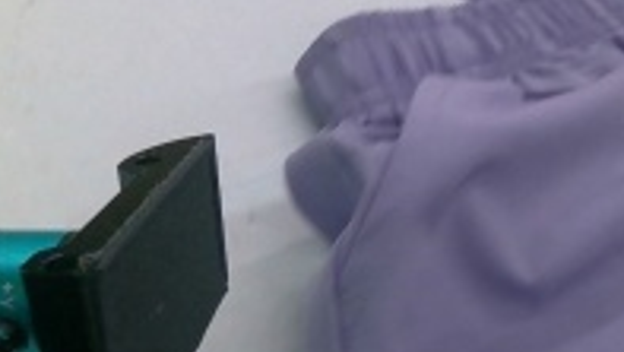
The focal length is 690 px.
Q1. Tell me how far into the scene pixel (102, 58) sits, measured from the camera.
A. 6.2 in B. 9.6 in
A1. B

Q2. is pixel (251, 49) behind pixel (17, 141) depth-wise
A. Yes B. No
A2. A

Q3. From where this photo was taken, how far away is pixel (597, 99)?
A. 7.9 in B. 3.2 in C. 5.0 in
A3. A

Q4. Pixel (229, 229) — depth?
A. 7.7 in B. 3.7 in
A4. A

Q5. Tell me the distance between the camera and pixel (150, 68).
A. 9.6 in B. 18.2 in
A5. A

Q6. How far from the camera would you say pixel (121, 115) is?
A. 12.9 in B. 8.9 in
A6. B

